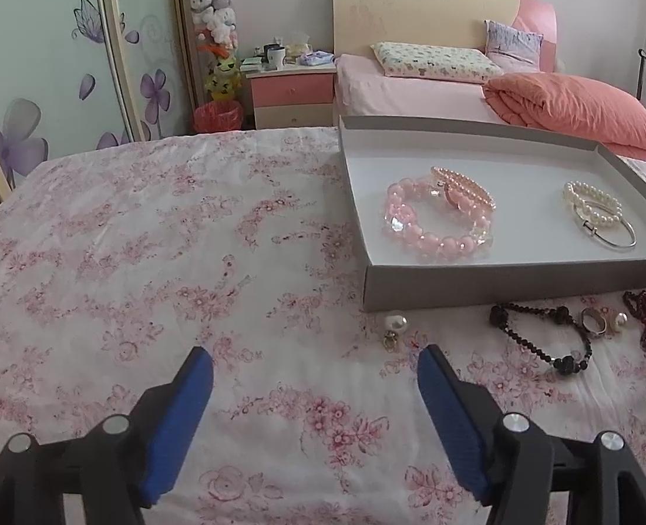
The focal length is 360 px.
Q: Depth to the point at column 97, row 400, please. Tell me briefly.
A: Looks like 15.1 cm.
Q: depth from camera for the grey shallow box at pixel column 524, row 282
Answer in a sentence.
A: It's roughly 18.2 cm from the lens.
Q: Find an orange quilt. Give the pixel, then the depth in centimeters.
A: column 576, row 106, 91.2 cm
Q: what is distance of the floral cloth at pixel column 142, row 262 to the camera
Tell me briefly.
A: Roughly 22.7 cm from the viewpoint.
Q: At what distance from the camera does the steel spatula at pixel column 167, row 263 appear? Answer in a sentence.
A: I can't tell, because I don't see any steel spatula.
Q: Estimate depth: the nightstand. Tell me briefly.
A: Depth: 173.6 cm.
